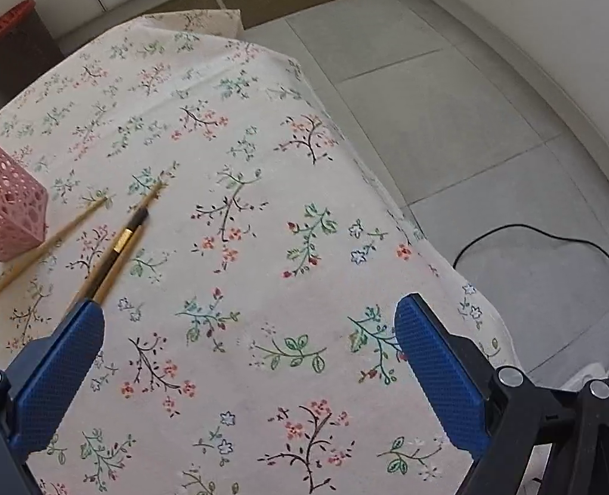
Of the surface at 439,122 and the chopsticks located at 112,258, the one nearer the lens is the chopsticks located at 112,258.
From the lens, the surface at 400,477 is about 173 millimeters away.
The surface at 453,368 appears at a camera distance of 83 millimeters.
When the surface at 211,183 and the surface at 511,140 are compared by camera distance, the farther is the surface at 511,140.
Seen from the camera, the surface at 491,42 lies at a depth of 622 millimeters.
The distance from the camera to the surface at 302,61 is 706 millimeters.
